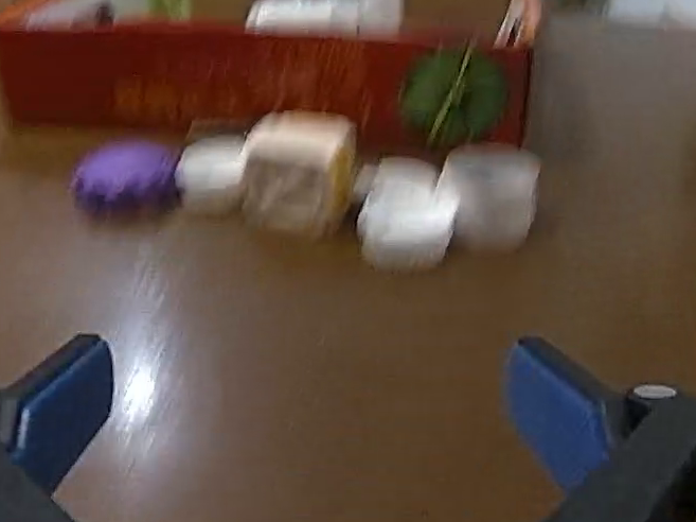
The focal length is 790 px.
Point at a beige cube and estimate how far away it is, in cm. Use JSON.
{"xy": [301, 160], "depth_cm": 34.9}
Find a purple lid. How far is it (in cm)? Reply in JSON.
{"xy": [130, 175], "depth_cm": 38.3}
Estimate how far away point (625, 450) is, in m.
0.082
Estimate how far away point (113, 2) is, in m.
0.607
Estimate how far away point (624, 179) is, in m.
0.405
